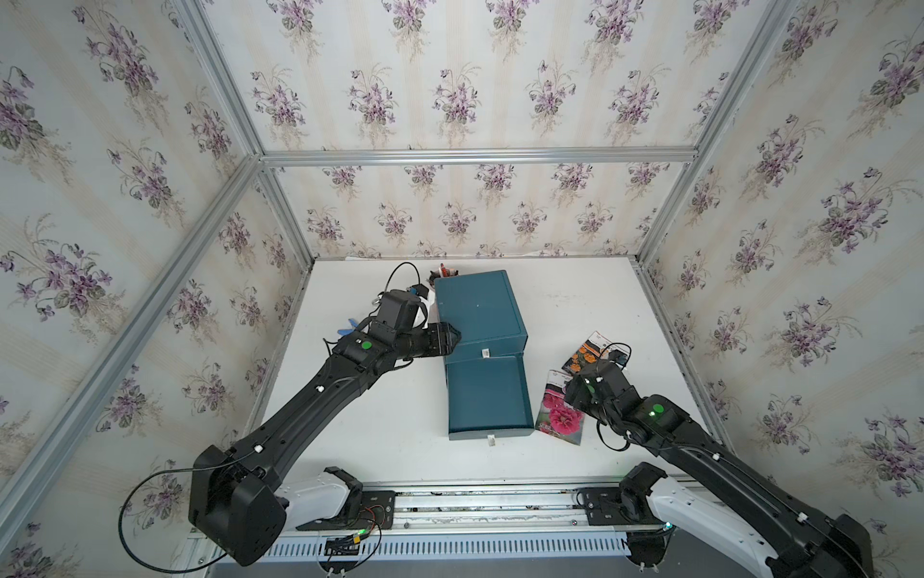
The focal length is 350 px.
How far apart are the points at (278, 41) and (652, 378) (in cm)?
121.7
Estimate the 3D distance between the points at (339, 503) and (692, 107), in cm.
119.6
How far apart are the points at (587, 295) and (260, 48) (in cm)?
107.4
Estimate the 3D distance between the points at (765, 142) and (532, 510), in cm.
96.3
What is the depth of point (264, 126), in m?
0.91
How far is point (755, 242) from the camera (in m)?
0.82
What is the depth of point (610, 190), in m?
1.09
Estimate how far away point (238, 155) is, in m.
0.89
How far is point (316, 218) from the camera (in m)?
1.13
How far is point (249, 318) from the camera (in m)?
0.94
